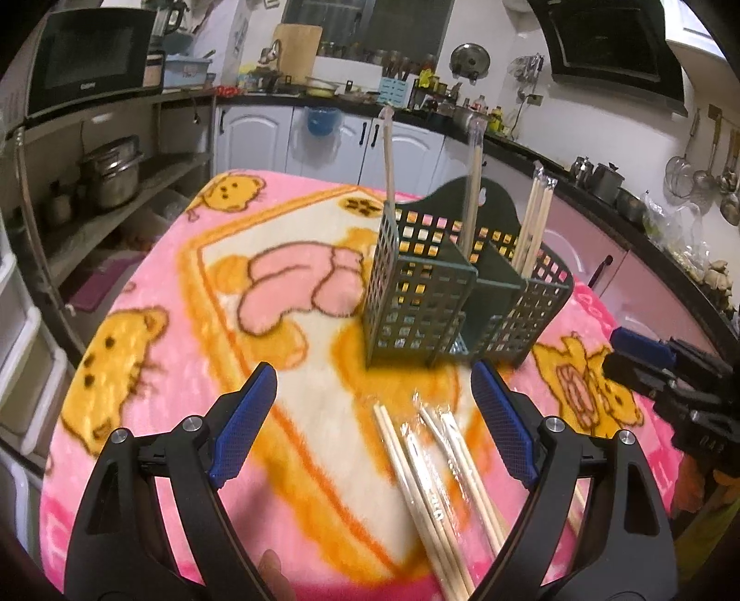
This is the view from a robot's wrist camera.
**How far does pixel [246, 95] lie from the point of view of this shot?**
about 1.089 m

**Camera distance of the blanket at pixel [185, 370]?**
about 0.193 m

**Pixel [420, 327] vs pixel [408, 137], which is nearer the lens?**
pixel [420, 327]

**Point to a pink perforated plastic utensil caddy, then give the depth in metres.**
I can't see the pink perforated plastic utensil caddy here.

